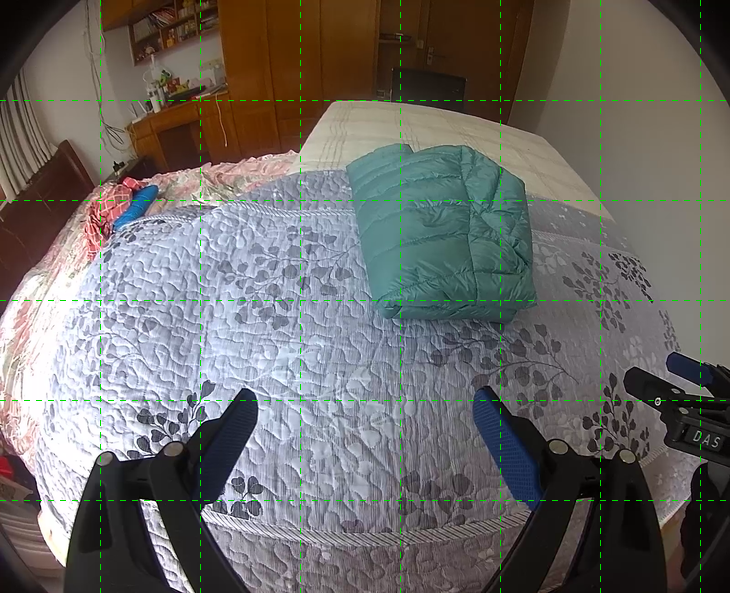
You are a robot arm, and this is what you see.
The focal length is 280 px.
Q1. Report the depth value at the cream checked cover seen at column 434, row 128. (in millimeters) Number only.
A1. 830

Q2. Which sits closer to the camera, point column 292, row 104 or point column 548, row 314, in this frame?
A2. point column 548, row 314

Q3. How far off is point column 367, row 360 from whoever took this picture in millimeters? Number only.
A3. 319

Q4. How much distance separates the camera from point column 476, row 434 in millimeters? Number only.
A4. 274

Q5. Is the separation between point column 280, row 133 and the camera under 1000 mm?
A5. no

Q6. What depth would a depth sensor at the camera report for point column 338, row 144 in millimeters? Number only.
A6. 697

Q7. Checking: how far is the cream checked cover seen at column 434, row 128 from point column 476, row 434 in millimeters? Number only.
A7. 971

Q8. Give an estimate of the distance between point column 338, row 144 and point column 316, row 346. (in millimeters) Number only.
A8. 637

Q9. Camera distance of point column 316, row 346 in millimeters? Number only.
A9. 324

